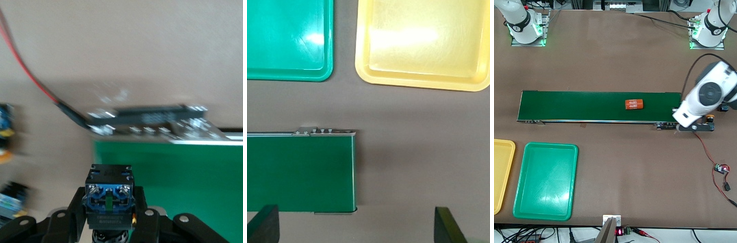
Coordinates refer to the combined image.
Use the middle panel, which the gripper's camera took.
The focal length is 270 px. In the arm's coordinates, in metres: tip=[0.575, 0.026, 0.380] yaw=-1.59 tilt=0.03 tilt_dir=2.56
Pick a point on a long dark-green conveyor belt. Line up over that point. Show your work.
Long dark-green conveyor belt: at (252, 170)
Spot straight below the gripper: (373, 118)
Error right in the picture ≈ -0.224 m
Error up in the picture ≈ -0.083 m
Picture right, in the arm's axes = (cos(yaw), sin(yaw)) = (cos(-1.59), sin(-1.59)) = (-0.019, -1.000)
Picture up, in the arm's axes = (-sin(yaw), cos(yaw)) = (1.000, -0.019)
Move = error right × picture right + error up × picture up = -0.224 × (-0.019, -1.000) + (-0.083) × (1.000, -0.019) = (-0.079, 0.226) m
Target = tip + move = (0.575, 0.026) + (-0.079, 0.226) = (0.496, 0.252) m
Distance to move = √((-0.079)² + 0.226²) = 0.239 m
Lined up before the move (within 0.02 m)? 0.239 ≥ 0.02, so no
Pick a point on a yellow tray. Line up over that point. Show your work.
Yellow tray: at (433, 16)
Spot straight below the gripper: (373, 118)
Error right in the picture ≈ 0.120 m
Error up in the picture ≈ 0.199 m
Picture right, in the arm's axes = (cos(yaw), sin(yaw)) = (cos(-1.59), sin(-1.59)) = (-0.019, -1.000)
Picture up, in the arm's axes = (-sin(yaw), cos(yaw)) = (1.000, -0.019)
Move = error right × picture right + error up × picture up = 0.120 × (-0.019, -1.000) + 0.199 × (1.000, -0.019) = (0.197, -0.124) m
Target = tip + move = (0.575, 0.026) + (0.197, -0.124) = (0.772, -0.098) m
Distance to move = √(0.197² + (-0.124)²) = 0.233 m
Lined up before the move (within 0.02 m)? 0.233 ≥ 0.02, so no
